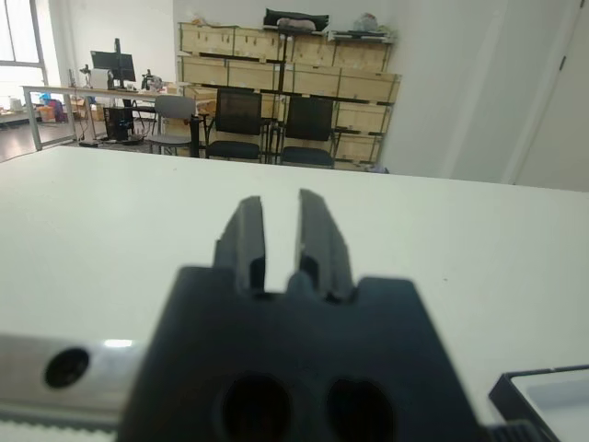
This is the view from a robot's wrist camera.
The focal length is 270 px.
Query: How far does the spot at column 433, row 183 lie from the point of view of this shot, in cm? Round it. Format: JSON
Result: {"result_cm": 63}
Query: camera to the spot at column 480, row 97 longer than camera to the spot at column 339, row 120? Format: JSON
Result: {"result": false}
Query: Determine whether the spot at column 475, row 353 is located at a distance greater than 8 cm from the camera. Format: JSON
Result: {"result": true}
